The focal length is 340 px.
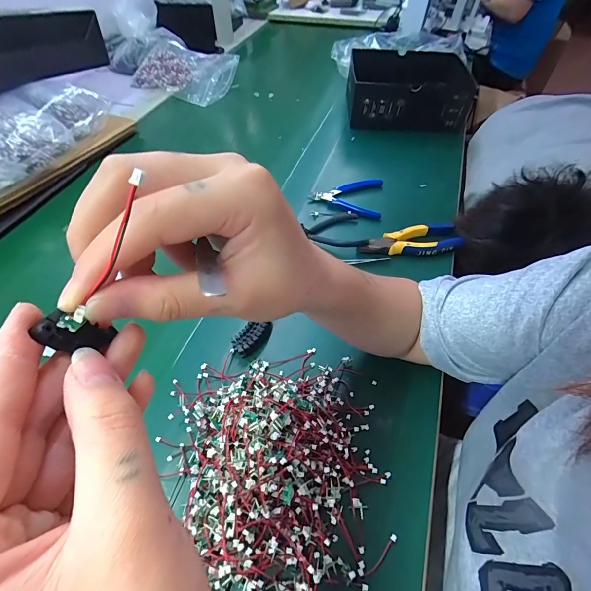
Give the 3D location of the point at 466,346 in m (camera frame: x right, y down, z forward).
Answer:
(0.146, 0.044, 0.292)

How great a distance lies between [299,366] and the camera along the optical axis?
40.0cm

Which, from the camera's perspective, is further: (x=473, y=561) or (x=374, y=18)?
(x=374, y=18)

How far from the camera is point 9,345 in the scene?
0.108 meters

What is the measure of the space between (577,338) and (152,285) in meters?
0.249

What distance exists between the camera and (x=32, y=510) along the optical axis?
107 mm

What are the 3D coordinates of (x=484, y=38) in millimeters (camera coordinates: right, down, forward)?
(560, -763, 1014)

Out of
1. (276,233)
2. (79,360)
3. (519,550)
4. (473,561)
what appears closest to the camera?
(79,360)

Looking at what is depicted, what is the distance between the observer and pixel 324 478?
0.318m

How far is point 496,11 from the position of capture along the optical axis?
1.134 meters

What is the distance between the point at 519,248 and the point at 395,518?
0.395 m

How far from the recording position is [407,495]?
32.2 centimetres

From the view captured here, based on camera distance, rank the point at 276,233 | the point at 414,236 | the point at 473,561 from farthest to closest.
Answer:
the point at 414,236
the point at 473,561
the point at 276,233

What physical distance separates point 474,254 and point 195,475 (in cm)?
46.3

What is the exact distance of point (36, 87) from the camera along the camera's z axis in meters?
0.626

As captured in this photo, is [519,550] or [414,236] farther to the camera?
[414,236]

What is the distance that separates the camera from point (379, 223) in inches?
22.13

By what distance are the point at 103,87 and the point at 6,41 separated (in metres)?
0.331

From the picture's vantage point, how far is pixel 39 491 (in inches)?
4.39

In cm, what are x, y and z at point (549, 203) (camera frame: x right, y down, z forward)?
(35.6, -12.8, 47.9)

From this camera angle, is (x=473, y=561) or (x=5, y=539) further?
(x=473, y=561)

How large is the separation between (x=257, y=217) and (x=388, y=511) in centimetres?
30.3

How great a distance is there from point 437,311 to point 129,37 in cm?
109.8
